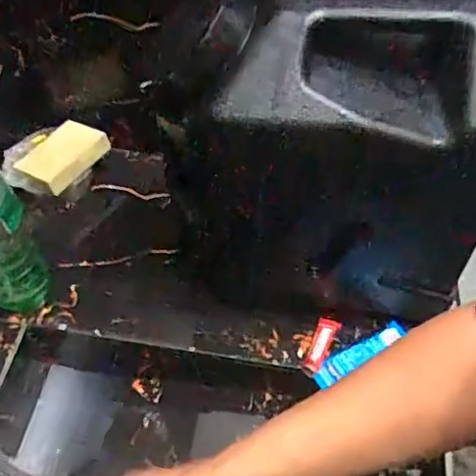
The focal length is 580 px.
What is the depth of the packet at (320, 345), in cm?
61.6
